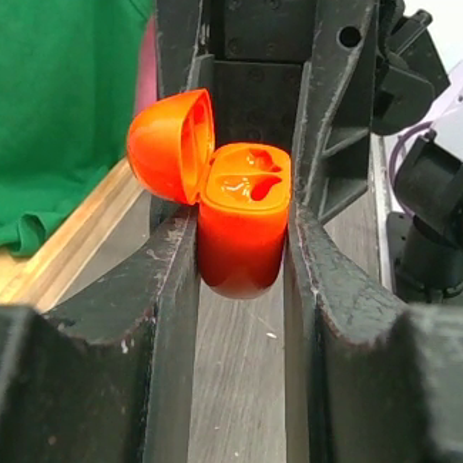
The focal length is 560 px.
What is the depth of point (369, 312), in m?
0.078
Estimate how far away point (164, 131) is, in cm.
11.9
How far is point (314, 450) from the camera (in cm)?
7.2
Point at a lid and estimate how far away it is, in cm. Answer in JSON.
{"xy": [173, 134], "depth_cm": 11.9}
